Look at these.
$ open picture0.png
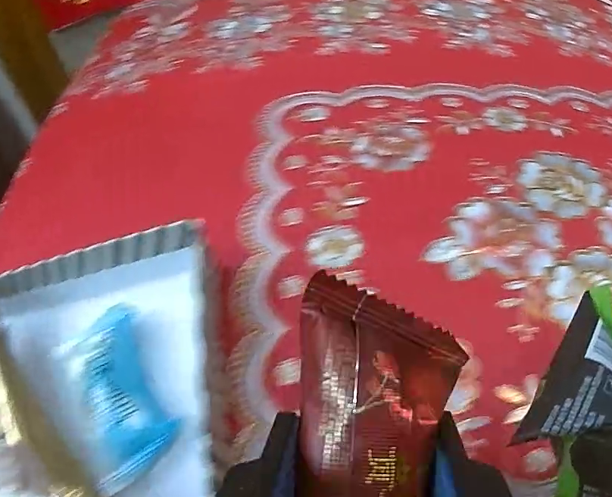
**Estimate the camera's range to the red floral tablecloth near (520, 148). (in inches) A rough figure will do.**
11 in

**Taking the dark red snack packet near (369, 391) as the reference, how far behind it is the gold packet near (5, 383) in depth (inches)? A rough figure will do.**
3 in

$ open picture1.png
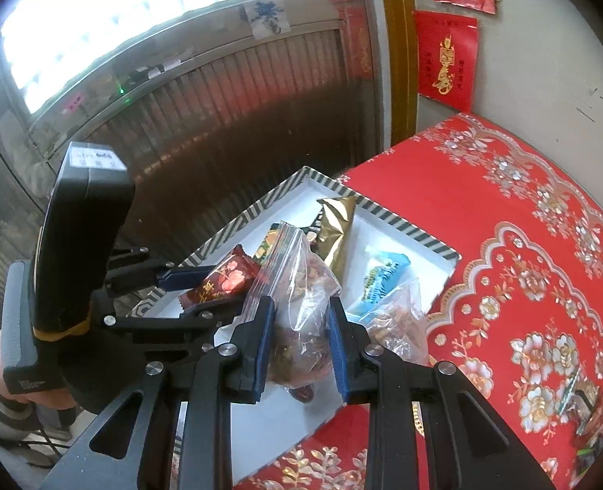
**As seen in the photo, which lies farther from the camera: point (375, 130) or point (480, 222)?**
point (375, 130)

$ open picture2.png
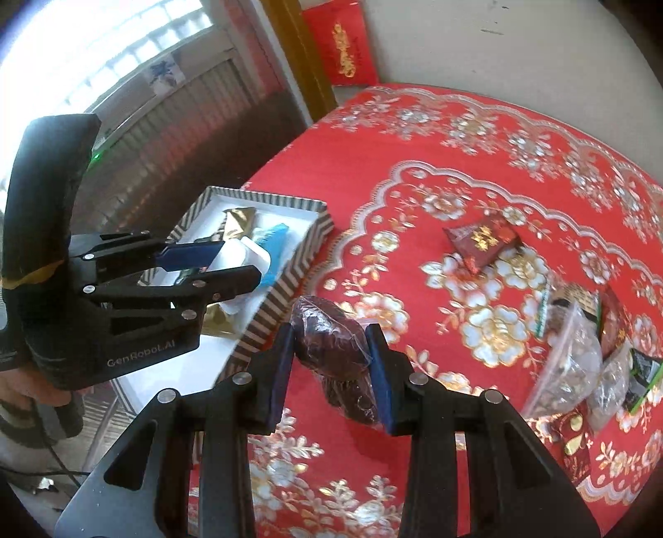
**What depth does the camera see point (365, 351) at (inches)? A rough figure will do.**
4 in

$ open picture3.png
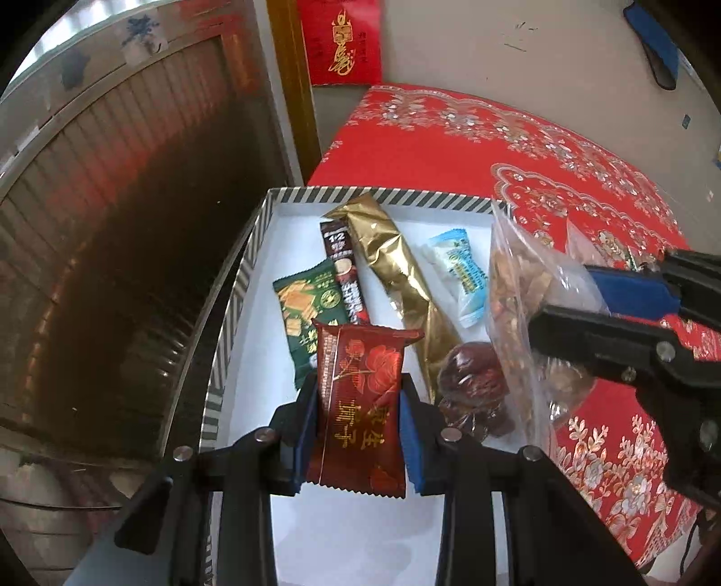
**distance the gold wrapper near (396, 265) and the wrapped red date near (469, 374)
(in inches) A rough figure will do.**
3 in

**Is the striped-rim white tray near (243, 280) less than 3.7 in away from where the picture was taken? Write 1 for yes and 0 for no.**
0

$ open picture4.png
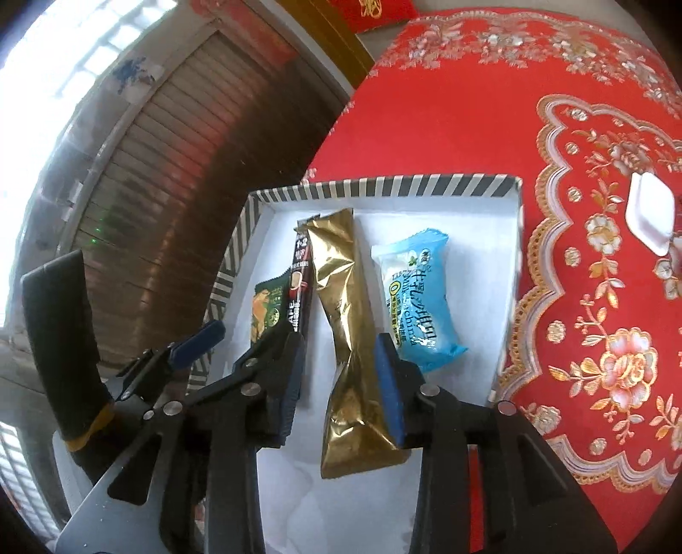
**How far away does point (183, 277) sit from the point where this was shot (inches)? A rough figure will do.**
16 in

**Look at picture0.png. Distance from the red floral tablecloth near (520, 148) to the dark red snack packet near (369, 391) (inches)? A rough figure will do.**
9 in

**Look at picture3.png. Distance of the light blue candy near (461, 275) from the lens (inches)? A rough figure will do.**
8 in

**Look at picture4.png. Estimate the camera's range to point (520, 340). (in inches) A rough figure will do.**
4 in

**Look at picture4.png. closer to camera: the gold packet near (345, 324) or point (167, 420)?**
point (167, 420)

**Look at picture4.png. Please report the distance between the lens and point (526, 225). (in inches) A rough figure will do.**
5 in

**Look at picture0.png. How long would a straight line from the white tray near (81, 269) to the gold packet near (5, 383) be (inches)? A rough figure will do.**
3 in

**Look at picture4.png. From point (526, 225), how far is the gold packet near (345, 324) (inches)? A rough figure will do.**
5 in

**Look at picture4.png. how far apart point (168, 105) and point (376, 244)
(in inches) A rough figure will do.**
15 in

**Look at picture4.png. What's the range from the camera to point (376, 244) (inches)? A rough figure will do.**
7 in

